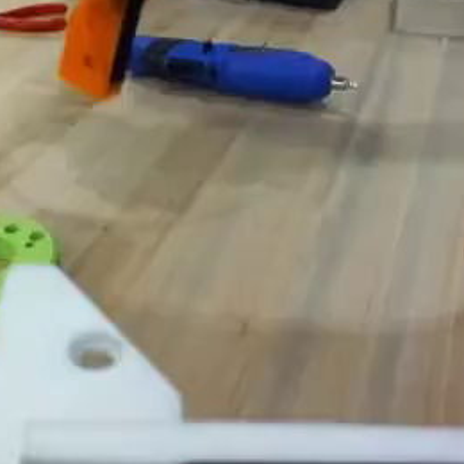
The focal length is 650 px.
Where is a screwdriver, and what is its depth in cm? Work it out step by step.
Location: (252, 72)
Endpoints: (240, 94), (245, 46)
Size in pixels = √((245 - 240)² + (94 - 46)²) = 48 px
Physical size ≈ 4.3 cm
Distance from the camera = focal length × physical size / size in pixels = 650 × 4.3 / 48 = 58.2 cm
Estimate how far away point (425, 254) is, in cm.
42.9
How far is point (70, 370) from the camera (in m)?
0.130
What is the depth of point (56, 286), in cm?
15.3
